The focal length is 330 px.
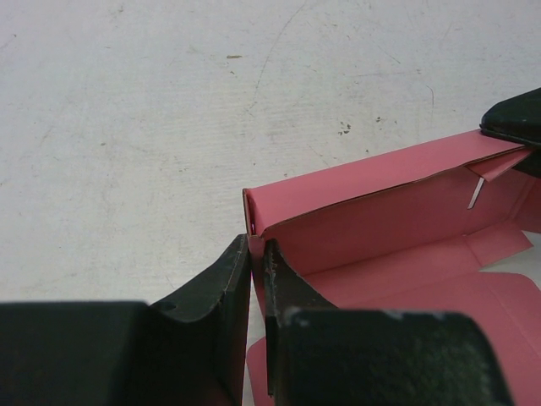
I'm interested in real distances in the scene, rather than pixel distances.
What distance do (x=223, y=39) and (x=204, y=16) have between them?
35 millimetres

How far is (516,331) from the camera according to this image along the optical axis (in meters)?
0.169

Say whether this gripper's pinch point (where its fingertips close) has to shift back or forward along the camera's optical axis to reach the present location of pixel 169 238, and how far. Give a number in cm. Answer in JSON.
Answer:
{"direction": "forward", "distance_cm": 6.1}

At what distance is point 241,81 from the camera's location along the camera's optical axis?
259mm

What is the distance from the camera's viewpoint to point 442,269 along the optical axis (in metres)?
0.185

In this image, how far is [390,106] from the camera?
9.53 inches

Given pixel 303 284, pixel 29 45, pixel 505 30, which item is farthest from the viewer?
pixel 29 45

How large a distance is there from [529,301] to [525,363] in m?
0.032

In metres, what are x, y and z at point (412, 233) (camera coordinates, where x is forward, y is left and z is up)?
(0.177, -0.077, -0.014)

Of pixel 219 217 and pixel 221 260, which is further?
pixel 219 217

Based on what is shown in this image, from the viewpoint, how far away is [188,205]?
21.8 centimetres

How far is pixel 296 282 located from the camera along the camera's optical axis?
0.304 ft

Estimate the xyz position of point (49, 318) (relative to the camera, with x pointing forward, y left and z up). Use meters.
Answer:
(0.033, 0.022, -0.011)

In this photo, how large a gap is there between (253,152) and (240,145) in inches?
0.43

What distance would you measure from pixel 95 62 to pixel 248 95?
0.136m

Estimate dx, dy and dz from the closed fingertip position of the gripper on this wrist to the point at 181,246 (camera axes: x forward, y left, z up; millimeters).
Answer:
(58, 50, -8)

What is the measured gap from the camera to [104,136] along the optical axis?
0.802 feet

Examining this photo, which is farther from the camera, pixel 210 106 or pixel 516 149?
pixel 210 106

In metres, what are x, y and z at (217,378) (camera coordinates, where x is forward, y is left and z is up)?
(0.062, 0.010, -0.032)

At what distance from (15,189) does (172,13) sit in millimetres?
196

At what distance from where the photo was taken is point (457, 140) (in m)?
0.138

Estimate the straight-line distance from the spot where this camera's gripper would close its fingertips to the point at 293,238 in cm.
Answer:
1.7

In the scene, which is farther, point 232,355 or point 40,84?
point 40,84

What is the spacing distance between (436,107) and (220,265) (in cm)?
21.2

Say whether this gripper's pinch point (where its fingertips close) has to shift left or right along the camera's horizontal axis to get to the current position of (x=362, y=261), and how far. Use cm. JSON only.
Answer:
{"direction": "right", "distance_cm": 5.8}

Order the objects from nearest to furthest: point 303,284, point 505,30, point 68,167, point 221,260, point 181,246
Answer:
point 303,284 < point 221,260 < point 181,246 < point 68,167 < point 505,30

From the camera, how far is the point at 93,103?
10.15 inches
